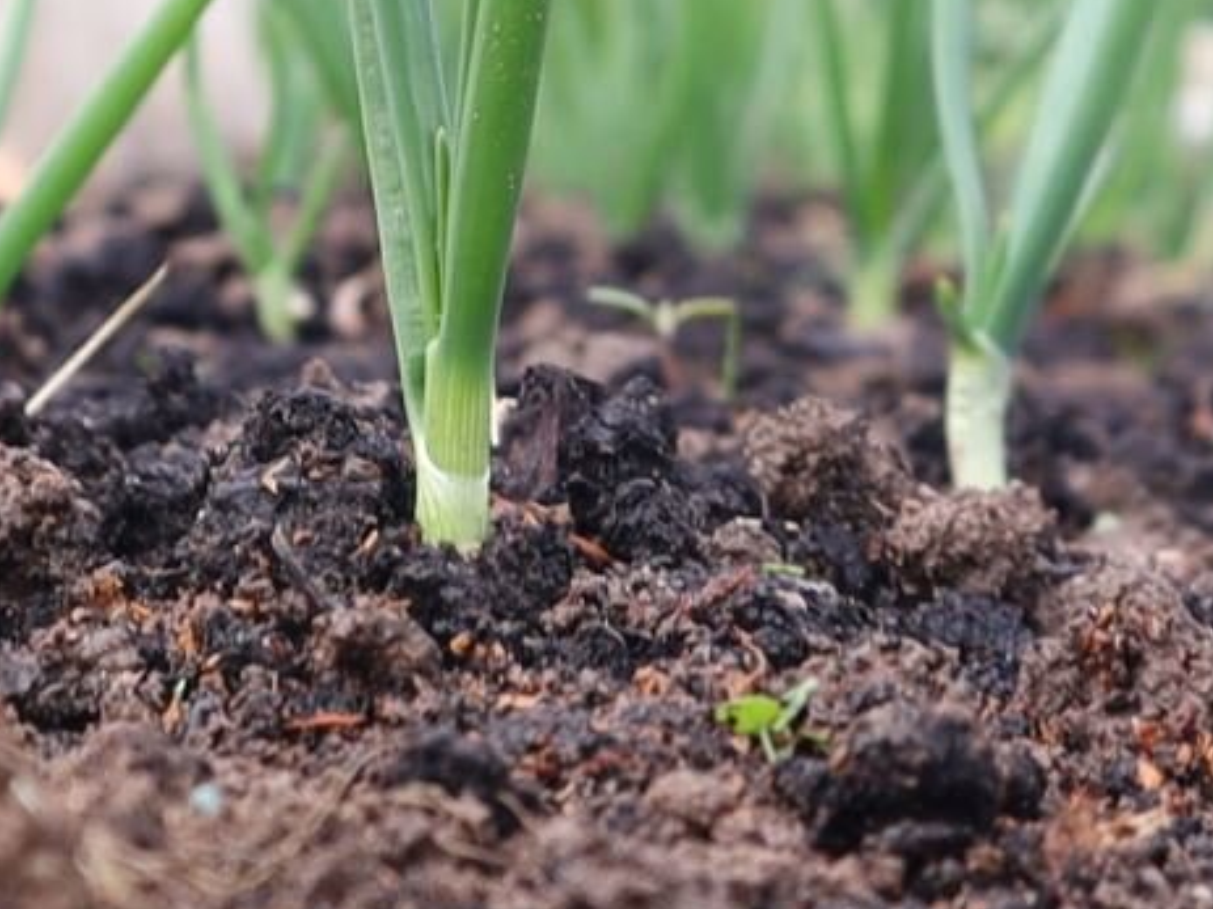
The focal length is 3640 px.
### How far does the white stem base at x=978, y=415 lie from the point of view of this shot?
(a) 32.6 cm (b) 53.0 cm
b

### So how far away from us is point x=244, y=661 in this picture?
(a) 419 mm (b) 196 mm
a

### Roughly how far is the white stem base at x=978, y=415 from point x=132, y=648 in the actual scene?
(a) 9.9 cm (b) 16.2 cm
b

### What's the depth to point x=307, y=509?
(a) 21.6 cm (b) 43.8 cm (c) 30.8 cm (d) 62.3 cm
b

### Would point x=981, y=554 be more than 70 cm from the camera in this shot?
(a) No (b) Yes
a

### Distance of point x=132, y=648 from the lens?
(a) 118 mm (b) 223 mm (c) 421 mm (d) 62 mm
c

